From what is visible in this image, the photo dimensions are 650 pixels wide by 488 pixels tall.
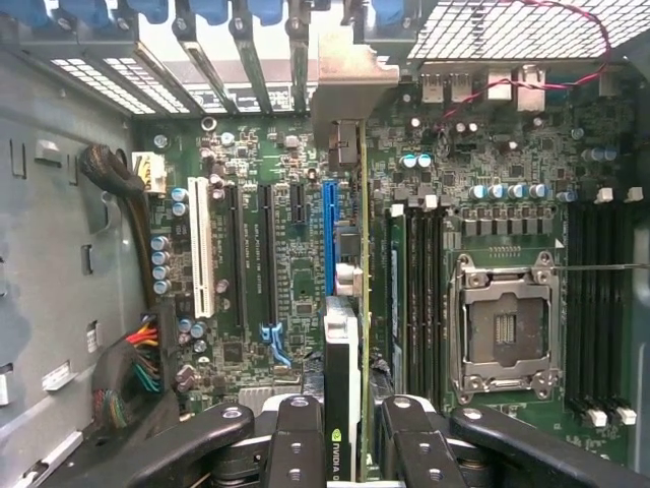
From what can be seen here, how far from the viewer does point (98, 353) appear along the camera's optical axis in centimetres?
20.1

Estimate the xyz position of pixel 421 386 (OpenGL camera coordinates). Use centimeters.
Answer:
(6.5, -9.1, -26.3)

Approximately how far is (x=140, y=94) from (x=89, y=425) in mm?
163

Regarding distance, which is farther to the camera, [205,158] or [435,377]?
[435,377]

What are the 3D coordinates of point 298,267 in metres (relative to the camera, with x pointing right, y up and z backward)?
(-0.017, -0.012, -0.259)

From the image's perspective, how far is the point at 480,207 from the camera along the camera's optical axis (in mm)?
260

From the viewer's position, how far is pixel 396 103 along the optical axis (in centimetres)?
25.3

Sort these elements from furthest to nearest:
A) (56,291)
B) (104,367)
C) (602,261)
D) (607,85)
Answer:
(602,261)
(607,85)
(104,367)
(56,291)

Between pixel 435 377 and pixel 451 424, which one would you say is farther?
pixel 435 377

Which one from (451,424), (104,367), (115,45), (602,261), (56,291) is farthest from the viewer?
(602,261)

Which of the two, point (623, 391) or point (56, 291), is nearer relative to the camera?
point (56, 291)

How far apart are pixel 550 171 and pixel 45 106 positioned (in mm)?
284

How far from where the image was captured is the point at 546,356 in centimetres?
26.7

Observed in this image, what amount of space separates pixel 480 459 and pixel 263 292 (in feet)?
0.601

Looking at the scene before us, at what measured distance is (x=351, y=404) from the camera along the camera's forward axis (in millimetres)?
123

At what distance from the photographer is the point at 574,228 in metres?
0.262

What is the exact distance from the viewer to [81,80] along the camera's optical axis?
0.576ft

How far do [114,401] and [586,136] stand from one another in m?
0.320

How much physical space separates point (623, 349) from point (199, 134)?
0.317 m

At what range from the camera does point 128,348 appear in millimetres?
205

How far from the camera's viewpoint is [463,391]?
266 mm

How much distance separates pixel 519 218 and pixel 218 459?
0.240m

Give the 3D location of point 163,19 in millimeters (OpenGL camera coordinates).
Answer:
(-56, 80, -138)
